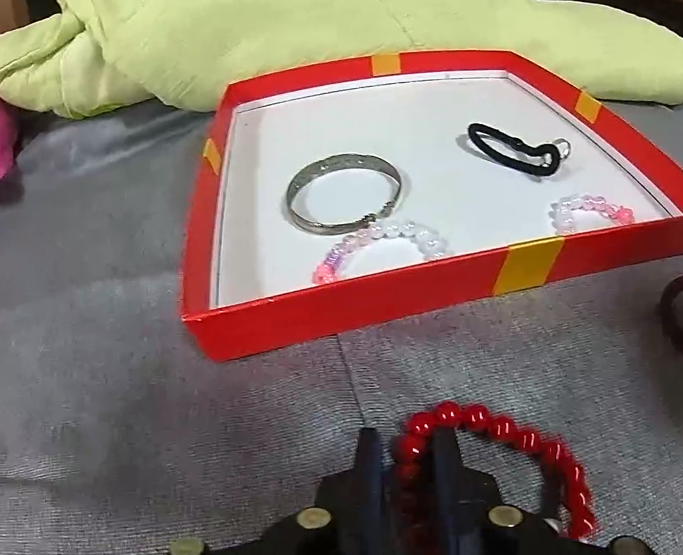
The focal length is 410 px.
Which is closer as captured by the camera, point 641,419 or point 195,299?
point 641,419

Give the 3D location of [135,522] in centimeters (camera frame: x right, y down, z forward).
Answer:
(-7.4, 7.8, 10.8)

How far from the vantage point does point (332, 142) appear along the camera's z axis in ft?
0.870

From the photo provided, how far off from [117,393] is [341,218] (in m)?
0.133

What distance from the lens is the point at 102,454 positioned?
0.421 ft

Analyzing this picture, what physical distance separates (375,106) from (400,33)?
3.73 inches

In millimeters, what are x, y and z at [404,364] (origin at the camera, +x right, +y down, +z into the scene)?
(22, 31, 143)

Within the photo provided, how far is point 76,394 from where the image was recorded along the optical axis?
15.0cm

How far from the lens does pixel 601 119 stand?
234 millimetres

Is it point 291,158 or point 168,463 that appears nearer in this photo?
point 168,463

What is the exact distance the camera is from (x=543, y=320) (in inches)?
5.84

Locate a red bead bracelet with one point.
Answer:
(507, 449)

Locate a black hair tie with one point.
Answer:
(511, 141)

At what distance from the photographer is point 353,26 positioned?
0.316 metres

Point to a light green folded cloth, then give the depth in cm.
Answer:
(295, 23), 30.8 cm

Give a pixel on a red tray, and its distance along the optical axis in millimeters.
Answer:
(428, 307), 158 millimeters

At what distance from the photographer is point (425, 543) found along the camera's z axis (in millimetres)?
95

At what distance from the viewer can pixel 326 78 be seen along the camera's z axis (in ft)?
1.094

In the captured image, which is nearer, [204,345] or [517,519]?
[517,519]

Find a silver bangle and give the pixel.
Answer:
(345, 189)

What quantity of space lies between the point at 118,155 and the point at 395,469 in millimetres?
401

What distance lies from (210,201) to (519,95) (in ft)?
0.870
